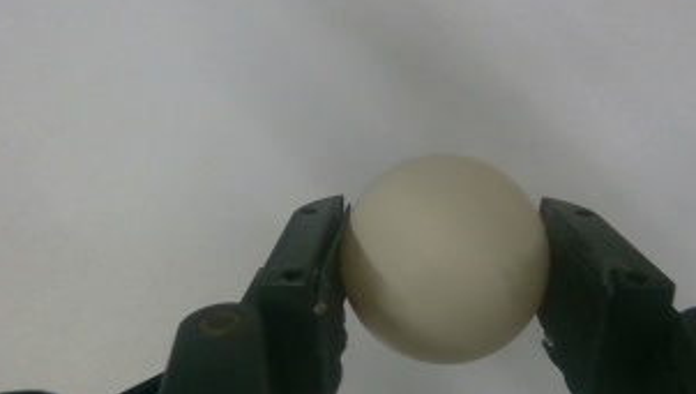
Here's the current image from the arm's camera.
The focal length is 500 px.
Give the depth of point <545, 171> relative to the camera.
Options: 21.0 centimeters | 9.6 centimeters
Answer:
21.0 centimeters
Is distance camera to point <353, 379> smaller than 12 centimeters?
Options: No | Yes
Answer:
No
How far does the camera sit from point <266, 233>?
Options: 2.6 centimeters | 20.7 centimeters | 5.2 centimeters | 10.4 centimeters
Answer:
20.7 centimeters
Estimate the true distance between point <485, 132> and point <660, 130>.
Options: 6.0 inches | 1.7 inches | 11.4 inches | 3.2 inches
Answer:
3.2 inches
